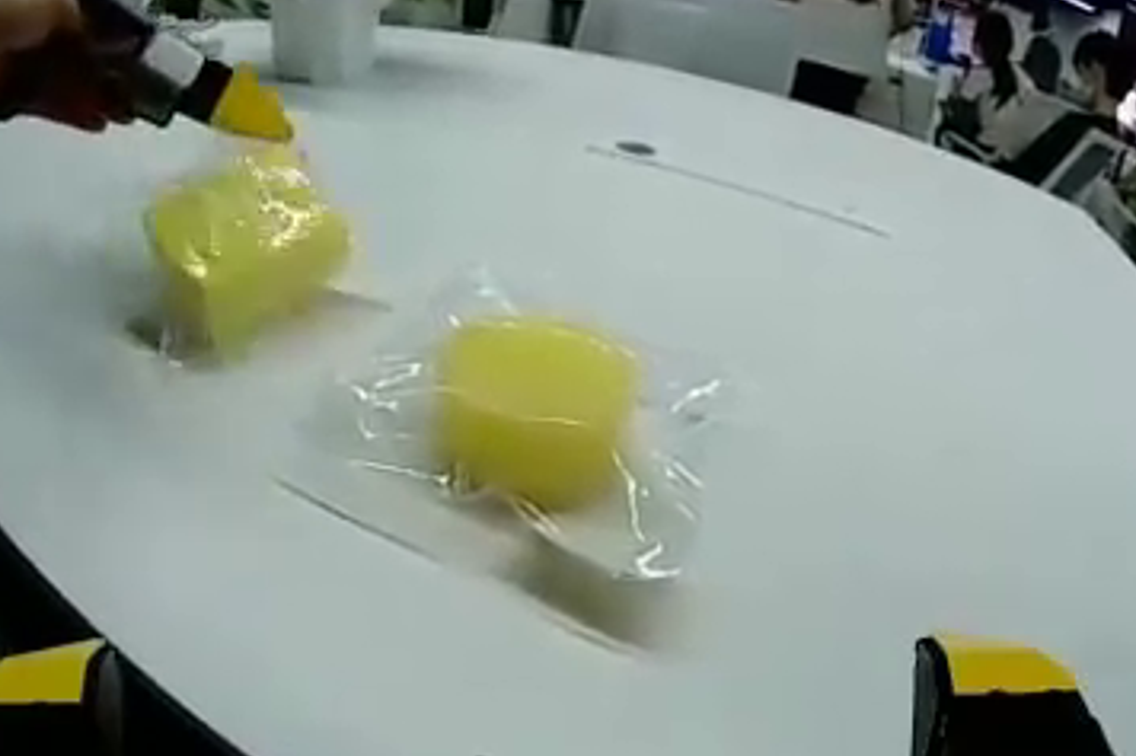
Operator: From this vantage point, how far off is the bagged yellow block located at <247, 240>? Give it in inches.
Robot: 12.1 in
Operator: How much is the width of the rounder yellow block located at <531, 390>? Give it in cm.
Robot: 6.7 cm
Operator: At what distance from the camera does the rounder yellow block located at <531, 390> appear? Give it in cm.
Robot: 23.5 cm
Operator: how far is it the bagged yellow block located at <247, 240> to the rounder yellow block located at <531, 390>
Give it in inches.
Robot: 6.7 in
